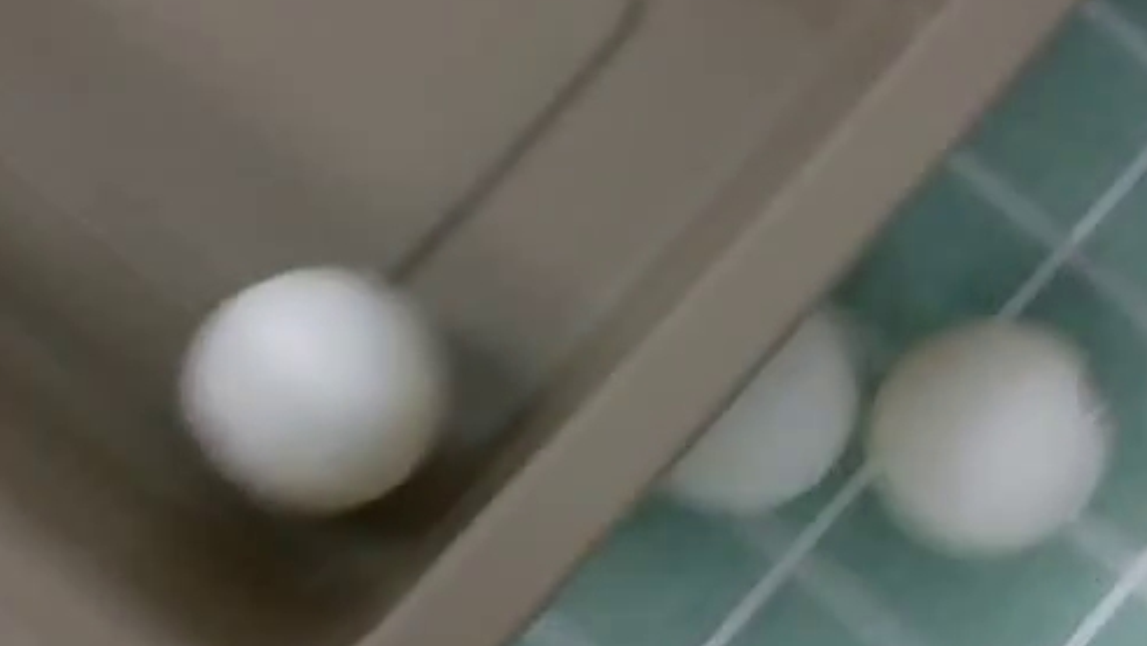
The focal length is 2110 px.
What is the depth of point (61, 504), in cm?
33.1
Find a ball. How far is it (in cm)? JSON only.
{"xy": [994, 425], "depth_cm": 35.1}
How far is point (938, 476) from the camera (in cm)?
35.6
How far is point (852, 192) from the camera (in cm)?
29.6
